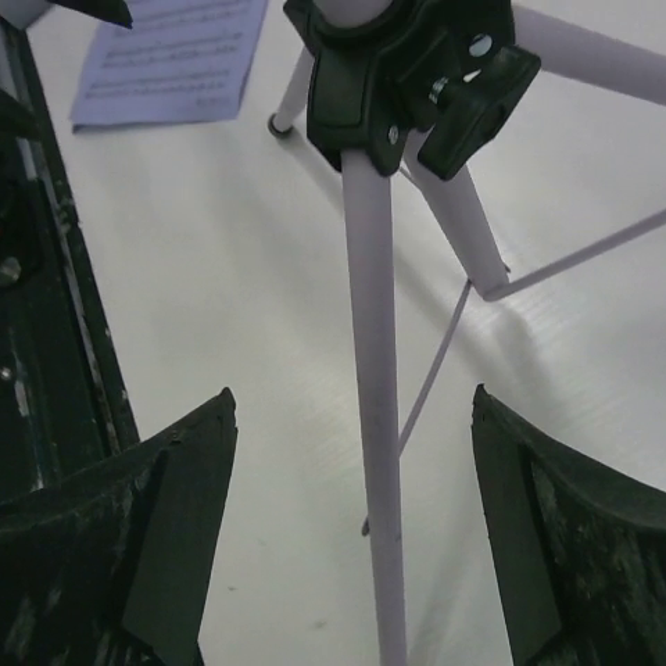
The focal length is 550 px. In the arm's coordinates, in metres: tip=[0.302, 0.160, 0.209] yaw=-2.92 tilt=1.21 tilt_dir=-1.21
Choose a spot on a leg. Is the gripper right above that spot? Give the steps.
Leg: at (375, 418)
Going straight down, the gripper lands at: (393, 426)
Offset right in the image ≈ -0.006 m
Offset up in the image ≈ 0.002 m
Image right, in the arm's axes = (cos(yaw), sin(yaw)) = (cos(-2.92), sin(-2.92)) = (-0.976, -0.220)
Image up, in the arm's axes = (-sin(yaw), cos(yaw)) = (0.220, -0.976)
Move = offset right × image right + offset up × image up = -0.006 × (-0.976, -0.220) + 0.002 × (0.220, -0.976) = (0.006, -0.001) m
Goal = tip + move = (0.302, 0.160) + (0.006, -0.001) = (0.308, 0.159) m
Length of the move = √(0.006² + (-0.001)²) = 0.006 m
Lined up (within 0.02 m)? 0.006 < 0.02, so yes
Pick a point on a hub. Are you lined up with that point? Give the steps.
Hub: at (386, 71)
Going straight down, the gripper lands at: (393, 426)
Offset right in the image ≈ 0.023 m
Offset up in the image ≈ 0.074 m
Image right, in the arm's axes = (cos(yaw), sin(yaw)) = (cos(-2.92), sin(-2.92)) = (-0.976, -0.220)
Image up, in the arm's axes = (-sin(yaw), cos(yaw)) = (0.220, -0.976)
Move = offset right × image right + offset up × image up = 0.023 × (-0.976, -0.220) + 0.074 × (0.220, -0.976) = (-0.006, -0.077) m
Goal = tip + move = (0.302, 0.160) + (-0.006, -0.077) = (0.296, 0.083) m
Length of the move = √((-0.006)² + (-0.077)²) = 0.077 m
Lined up (within 0.02 m)? 0.077 ≥ 0.02, so no
